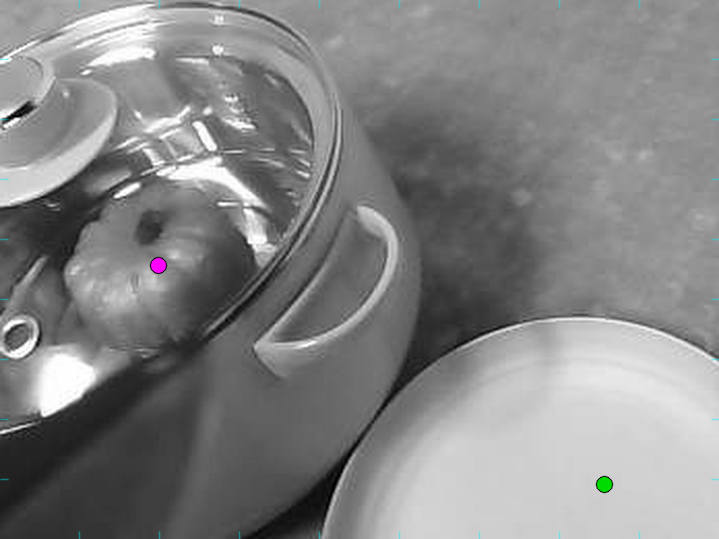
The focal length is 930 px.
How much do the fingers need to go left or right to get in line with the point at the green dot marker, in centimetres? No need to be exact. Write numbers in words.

Right by six centimetres.

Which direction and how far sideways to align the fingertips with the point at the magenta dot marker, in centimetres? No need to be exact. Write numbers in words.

Left by fourteen centimetres.

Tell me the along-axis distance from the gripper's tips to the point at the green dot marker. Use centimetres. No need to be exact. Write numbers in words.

Twenty-one centimetres.

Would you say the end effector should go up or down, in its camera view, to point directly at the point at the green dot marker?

Down.

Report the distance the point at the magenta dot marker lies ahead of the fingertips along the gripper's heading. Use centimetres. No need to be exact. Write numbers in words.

Twenty-five centimetres.

